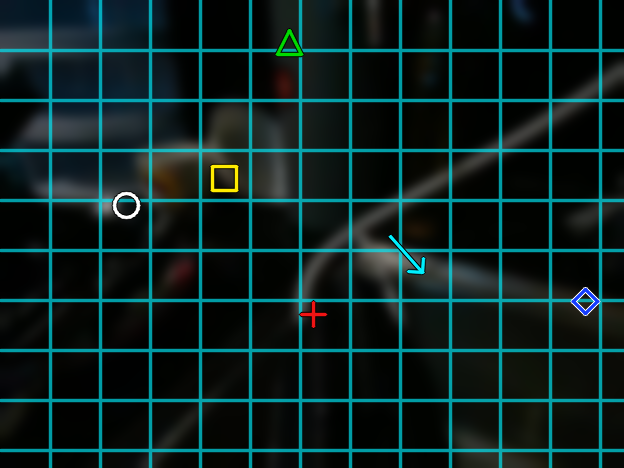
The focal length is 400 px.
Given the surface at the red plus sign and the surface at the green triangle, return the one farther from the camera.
The surface at the green triangle.
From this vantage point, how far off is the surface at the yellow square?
46.9 centimeters.
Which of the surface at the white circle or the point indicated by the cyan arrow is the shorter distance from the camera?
The point indicated by the cyan arrow.
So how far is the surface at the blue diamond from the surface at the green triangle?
35.9 centimeters.
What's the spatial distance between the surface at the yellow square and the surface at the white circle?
15.4 centimeters.
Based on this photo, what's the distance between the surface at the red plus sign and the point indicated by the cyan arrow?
34.5 centimeters.
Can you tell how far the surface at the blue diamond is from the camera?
34.7 centimeters.
